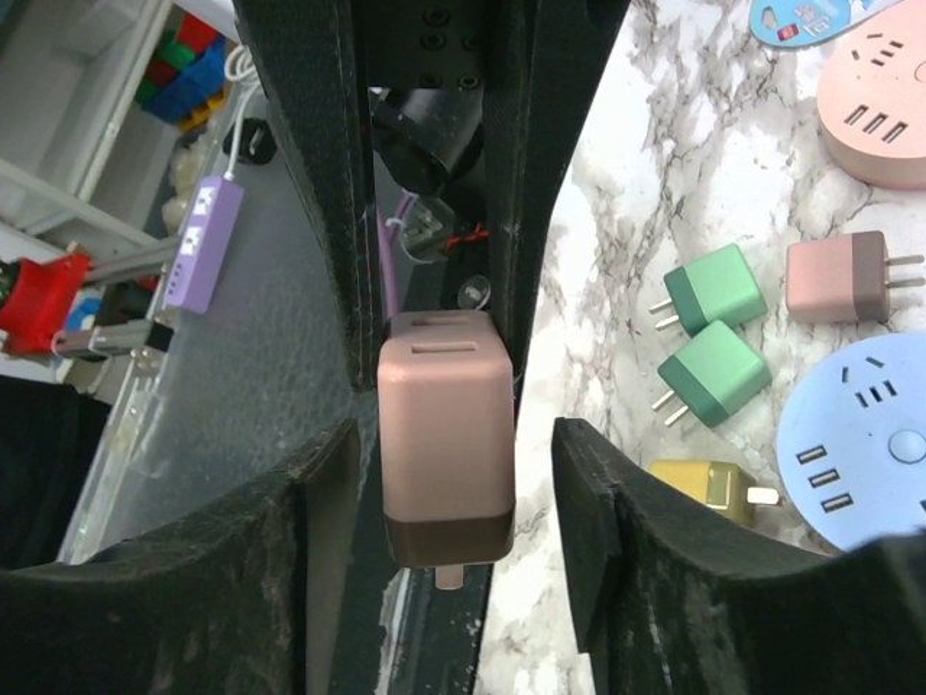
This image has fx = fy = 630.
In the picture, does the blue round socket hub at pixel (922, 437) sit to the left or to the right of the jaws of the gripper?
Right
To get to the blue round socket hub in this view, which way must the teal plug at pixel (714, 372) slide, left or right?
Right
